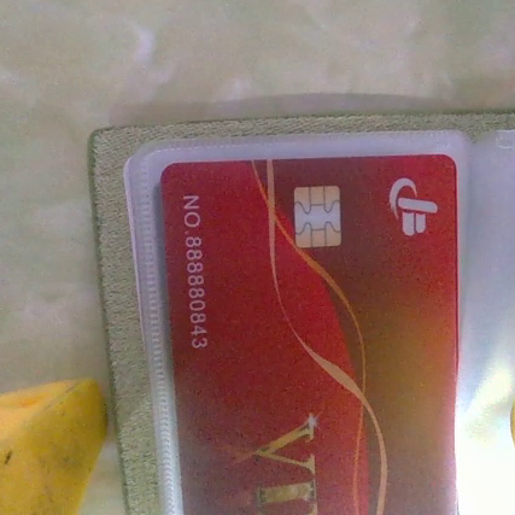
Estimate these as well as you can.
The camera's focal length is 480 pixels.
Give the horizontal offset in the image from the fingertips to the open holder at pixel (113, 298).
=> About 37 millimeters left, I think.
